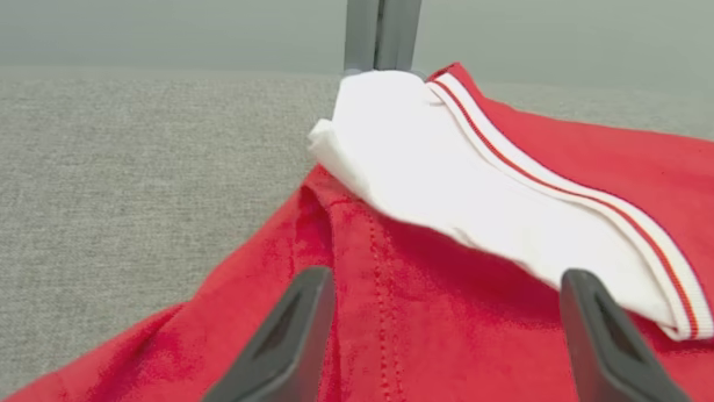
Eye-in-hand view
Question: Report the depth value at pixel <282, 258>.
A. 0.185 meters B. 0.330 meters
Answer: A

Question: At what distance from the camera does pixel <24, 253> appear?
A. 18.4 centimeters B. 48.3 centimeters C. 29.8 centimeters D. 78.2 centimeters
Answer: A

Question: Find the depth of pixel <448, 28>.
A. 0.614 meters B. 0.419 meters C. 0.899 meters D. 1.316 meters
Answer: A

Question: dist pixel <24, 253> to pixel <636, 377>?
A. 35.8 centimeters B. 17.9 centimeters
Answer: B

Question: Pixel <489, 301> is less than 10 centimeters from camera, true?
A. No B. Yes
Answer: A

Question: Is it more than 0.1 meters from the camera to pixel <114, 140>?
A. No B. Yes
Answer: B

